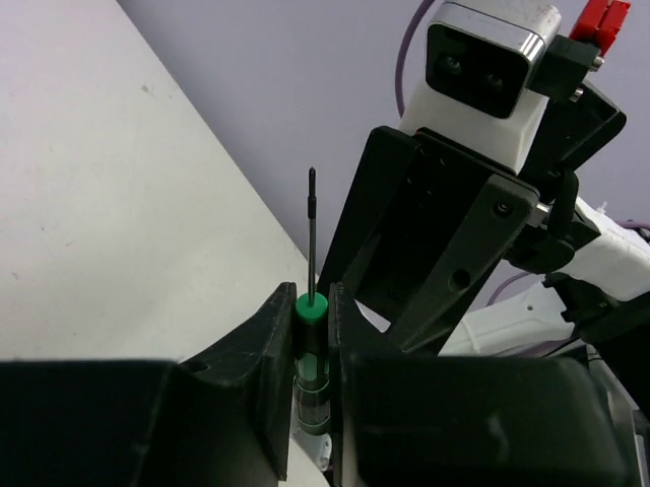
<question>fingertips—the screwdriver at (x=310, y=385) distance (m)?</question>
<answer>approx 0.033 metres</answer>
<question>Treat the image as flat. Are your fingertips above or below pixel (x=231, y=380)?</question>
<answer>above</answer>
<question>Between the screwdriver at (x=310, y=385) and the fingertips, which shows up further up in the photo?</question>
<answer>the fingertips</answer>
